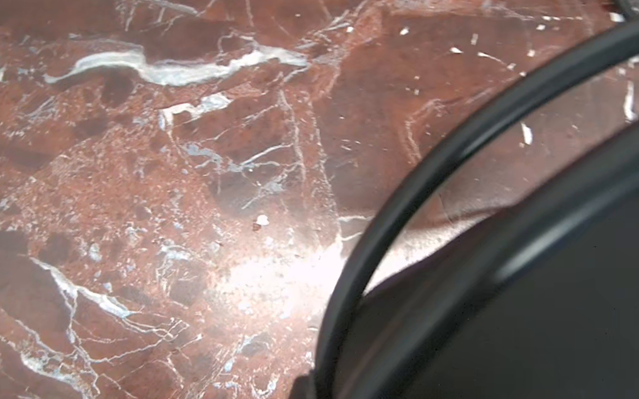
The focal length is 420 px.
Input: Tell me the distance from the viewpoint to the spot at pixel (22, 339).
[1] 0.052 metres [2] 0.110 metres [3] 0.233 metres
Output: 3
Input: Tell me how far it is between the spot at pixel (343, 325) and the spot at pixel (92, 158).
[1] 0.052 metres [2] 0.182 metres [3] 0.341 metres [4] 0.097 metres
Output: 2
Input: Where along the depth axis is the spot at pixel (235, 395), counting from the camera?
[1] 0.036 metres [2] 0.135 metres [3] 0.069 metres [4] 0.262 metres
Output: 4
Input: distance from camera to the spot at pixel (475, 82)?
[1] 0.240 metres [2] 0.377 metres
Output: 1
